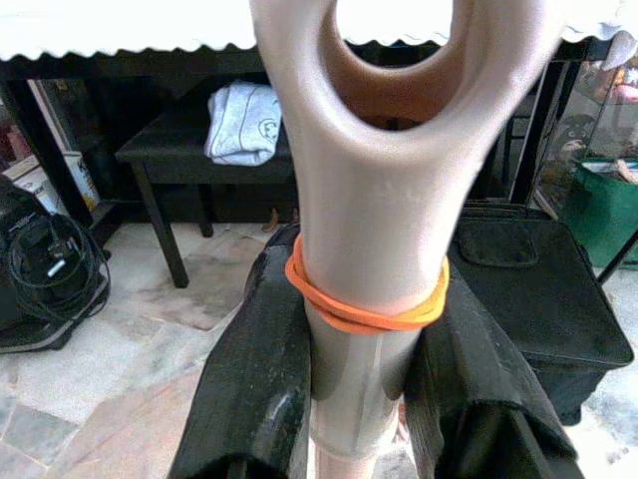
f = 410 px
Of the spot at pixel (578, 202) and the spot at pixel (28, 428), the more remote from the camera is the spot at pixel (578, 202).
From the lens, the spot at pixel (142, 390) is about 0.907 meters away.
In this photo, of the spot at pixel (366, 342) and the spot at pixel (589, 198), the more distant one is the spot at pixel (589, 198).
The estimated distance from the spot at pixel (226, 259) to the spot at pixel (142, 390) is 0.447 meters.
